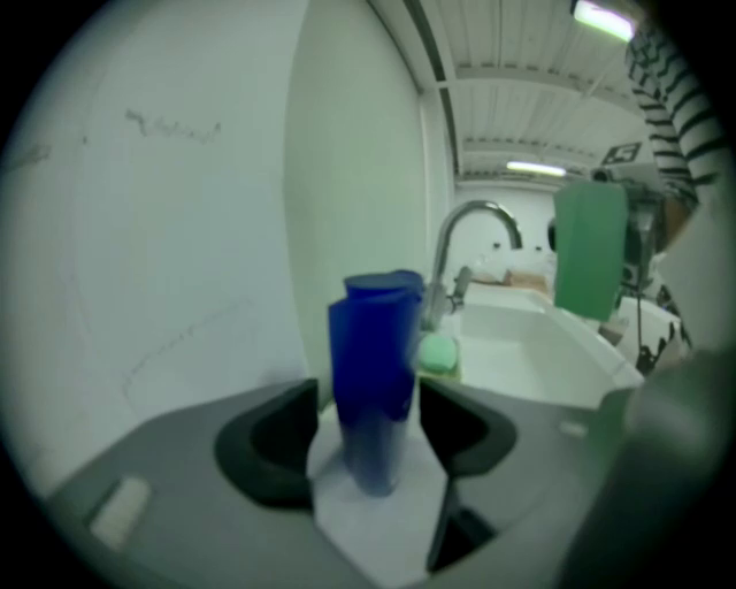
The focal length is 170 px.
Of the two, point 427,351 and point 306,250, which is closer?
point 427,351

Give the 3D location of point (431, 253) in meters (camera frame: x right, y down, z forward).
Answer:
(0.571, -0.385, 1.539)

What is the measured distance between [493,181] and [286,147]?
480.3 centimetres

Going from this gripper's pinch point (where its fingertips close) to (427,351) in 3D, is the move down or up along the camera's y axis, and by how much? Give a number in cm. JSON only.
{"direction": "down", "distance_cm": 3.2}

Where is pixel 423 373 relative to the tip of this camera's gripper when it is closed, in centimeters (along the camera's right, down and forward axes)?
(6.6, 5.5, 11.2)

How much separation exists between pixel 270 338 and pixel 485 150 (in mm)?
3930

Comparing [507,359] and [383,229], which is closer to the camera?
[507,359]

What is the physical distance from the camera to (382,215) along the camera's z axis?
56.0 cm

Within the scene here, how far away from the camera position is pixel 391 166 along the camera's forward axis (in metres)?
0.61

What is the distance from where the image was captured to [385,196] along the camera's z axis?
57.2 cm

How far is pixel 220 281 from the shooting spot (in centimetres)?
6.1

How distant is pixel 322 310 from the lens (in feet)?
1.08

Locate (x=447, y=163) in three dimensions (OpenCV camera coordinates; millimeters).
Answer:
(1191, -2021, 2164)

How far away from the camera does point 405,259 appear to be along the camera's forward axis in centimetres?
85.5

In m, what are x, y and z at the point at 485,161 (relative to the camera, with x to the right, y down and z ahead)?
(2.431, -2.816, 2.711)

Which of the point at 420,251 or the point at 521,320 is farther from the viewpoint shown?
the point at 420,251

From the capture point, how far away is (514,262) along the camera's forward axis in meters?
3.62

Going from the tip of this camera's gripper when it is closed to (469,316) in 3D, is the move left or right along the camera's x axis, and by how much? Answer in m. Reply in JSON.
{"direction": "right", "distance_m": 0.333}

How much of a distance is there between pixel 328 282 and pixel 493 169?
4.92 meters

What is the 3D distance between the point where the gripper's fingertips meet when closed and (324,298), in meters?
0.25

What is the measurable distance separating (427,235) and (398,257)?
928 millimetres

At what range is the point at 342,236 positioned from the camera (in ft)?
1.21

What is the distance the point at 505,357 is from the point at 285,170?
68.1 cm

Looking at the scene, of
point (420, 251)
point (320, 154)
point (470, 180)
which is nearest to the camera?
point (320, 154)

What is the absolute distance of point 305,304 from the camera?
290 mm

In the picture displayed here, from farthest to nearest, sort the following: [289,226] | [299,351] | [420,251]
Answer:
1. [420,251]
2. [289,226]
3. [299,351]

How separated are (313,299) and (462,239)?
15.114ft
